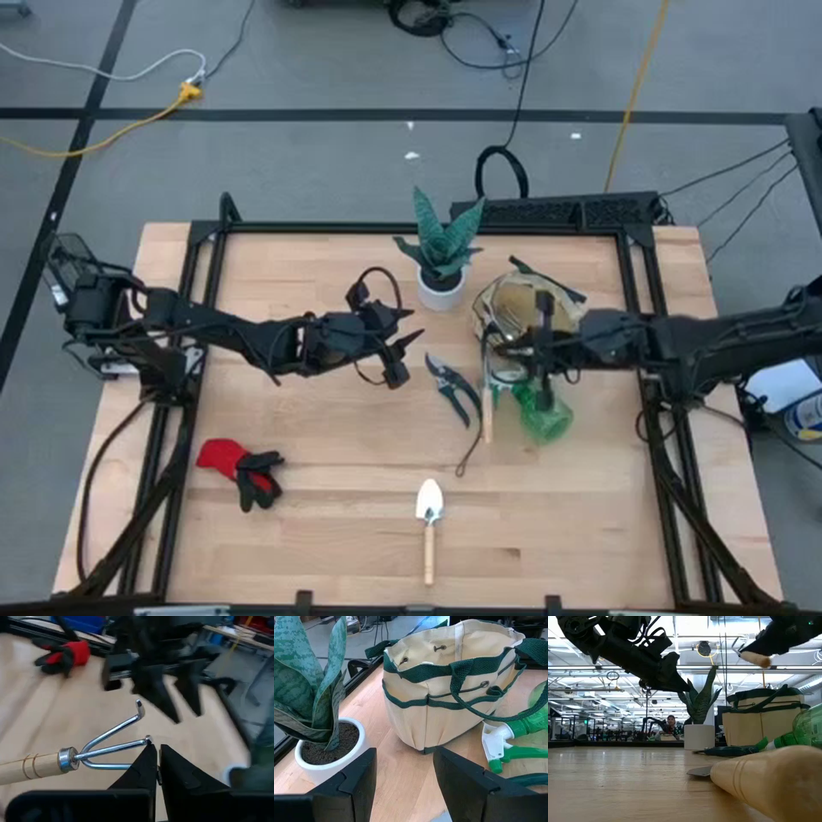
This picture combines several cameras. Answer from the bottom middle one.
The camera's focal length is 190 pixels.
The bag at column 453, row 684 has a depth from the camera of 195 mm.
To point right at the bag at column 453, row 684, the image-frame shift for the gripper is up.
